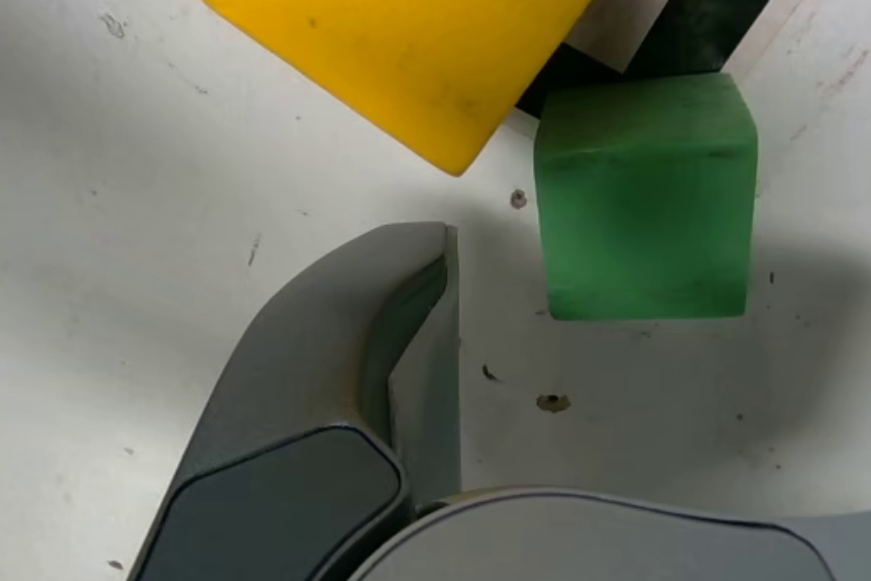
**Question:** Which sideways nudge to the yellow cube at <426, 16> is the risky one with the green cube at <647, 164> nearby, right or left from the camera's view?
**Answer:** right

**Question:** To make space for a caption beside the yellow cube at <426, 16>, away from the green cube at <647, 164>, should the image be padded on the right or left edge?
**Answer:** left

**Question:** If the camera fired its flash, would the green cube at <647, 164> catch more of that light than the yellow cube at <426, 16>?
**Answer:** no

